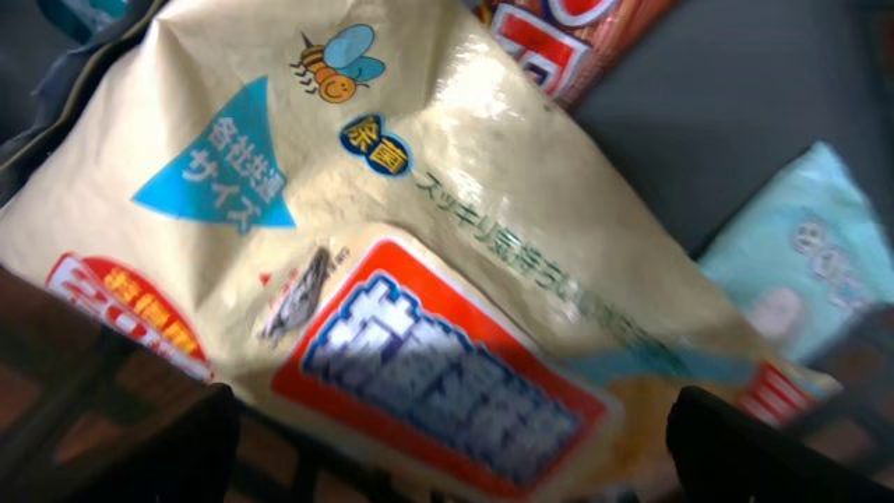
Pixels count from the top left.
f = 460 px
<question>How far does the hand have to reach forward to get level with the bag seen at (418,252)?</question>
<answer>23mm</answer>
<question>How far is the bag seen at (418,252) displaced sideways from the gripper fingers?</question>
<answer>Left: 7mm</answer>
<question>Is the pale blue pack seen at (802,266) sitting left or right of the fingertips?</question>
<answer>Right</answer>
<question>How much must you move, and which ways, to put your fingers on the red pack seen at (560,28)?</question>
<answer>Right: 33mm, up: 73mm, forward: 79mm</answer>
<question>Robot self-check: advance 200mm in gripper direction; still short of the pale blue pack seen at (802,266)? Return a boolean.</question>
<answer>False</answer>
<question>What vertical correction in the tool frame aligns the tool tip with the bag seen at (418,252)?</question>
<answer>Up: 27mm</answer>
